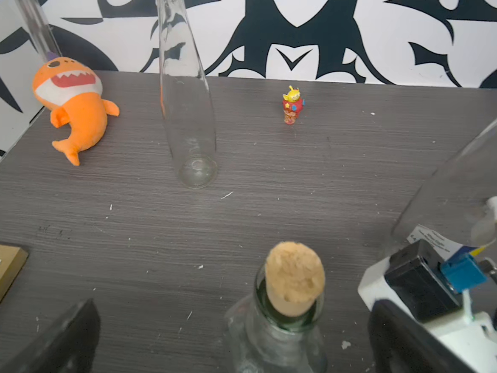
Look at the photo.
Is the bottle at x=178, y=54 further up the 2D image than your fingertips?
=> yes
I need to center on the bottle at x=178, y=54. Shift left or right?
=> left
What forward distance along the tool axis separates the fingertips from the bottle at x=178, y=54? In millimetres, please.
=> about 285 millimetres
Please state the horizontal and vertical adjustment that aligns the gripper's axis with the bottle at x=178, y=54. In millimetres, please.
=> 57 millimetres to the left, then 36 millimetres up
